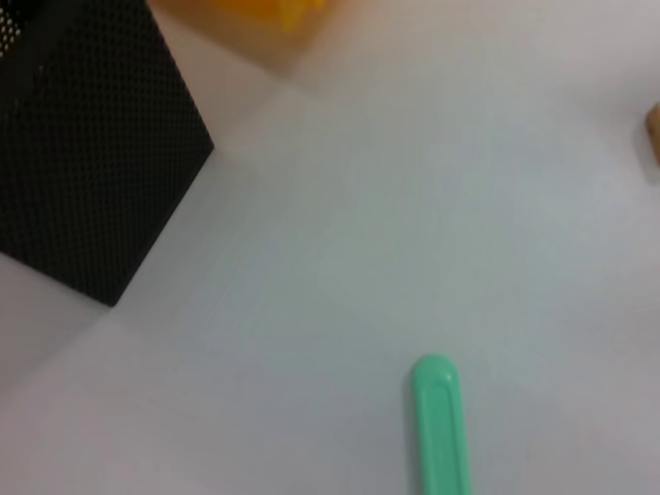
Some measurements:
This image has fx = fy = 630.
the spot at pixel (223,105) depth estimate = 246mm.
farther item, the spot at pixel (541,311) vs the spot at pixel (76,56) = The spot at pixel (541,311).
est. distance the spot at pixel (76,56) to the spot at pixel (219,251) = 98mm.
greater camera distance (the spot at pixel (219,251), the spot at pixel (55,84)) = The spot at pixel (219,251).
camera-to-spot at pixel (101,327) distance = 223mm.
depth reading for the spot at pixel (123,241) = 207mm.
